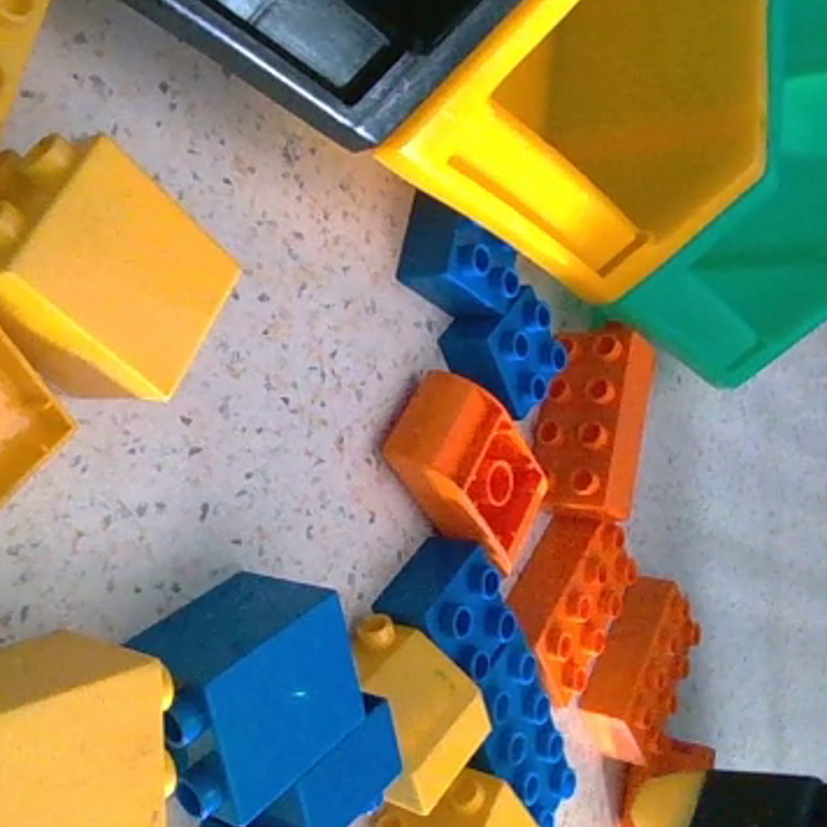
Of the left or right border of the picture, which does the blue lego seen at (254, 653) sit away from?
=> right
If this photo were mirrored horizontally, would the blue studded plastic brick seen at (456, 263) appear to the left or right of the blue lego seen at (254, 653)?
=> left
